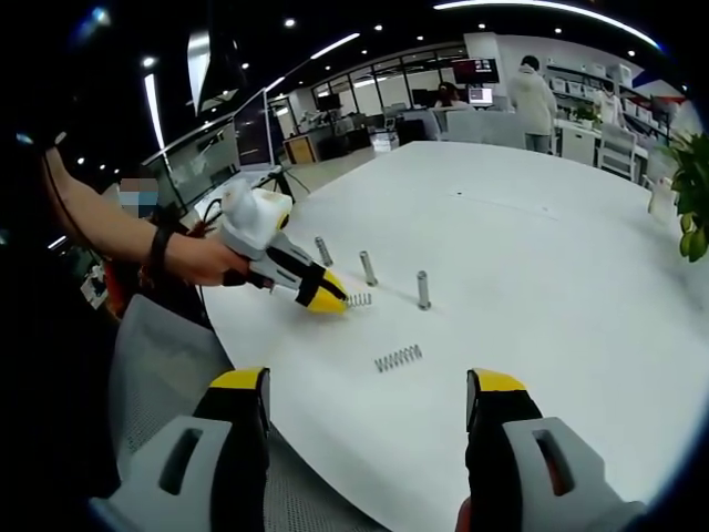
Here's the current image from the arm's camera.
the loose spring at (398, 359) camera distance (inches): 9.9
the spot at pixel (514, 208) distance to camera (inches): 16.6
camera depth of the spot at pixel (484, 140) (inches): 40.0
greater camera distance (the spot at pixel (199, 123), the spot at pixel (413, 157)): spot at pixel (199, 123)
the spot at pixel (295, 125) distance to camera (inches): 195.2
